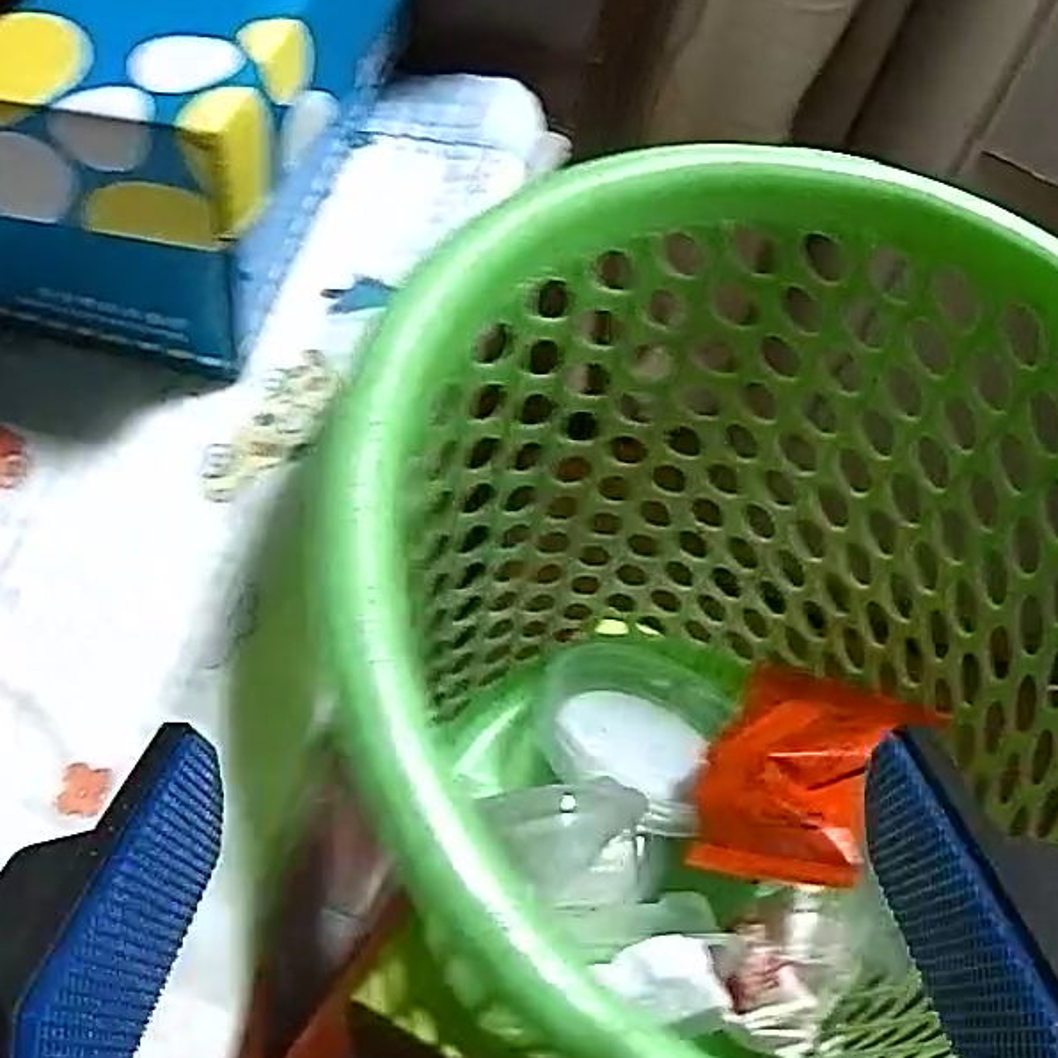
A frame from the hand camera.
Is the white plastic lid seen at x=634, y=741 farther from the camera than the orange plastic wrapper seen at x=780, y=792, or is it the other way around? The white plastic lid is farther.
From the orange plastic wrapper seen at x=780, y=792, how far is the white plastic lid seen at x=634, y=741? Roughly 77 millimetres in a straight line.
